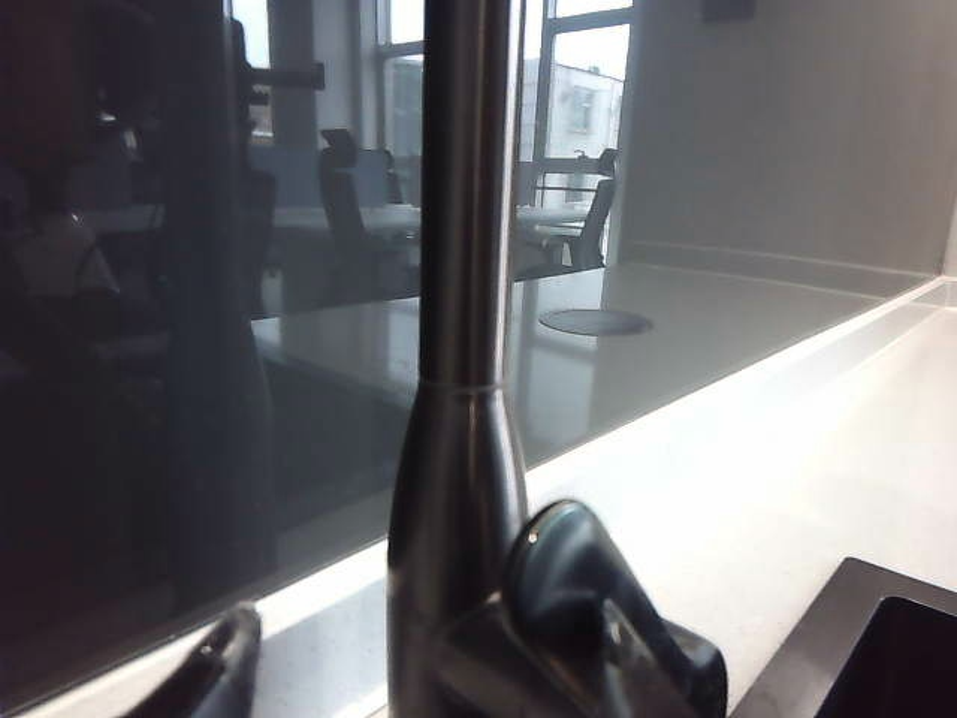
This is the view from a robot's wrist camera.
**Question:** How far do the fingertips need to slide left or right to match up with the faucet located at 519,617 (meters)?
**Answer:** About 0.013 m to the right.

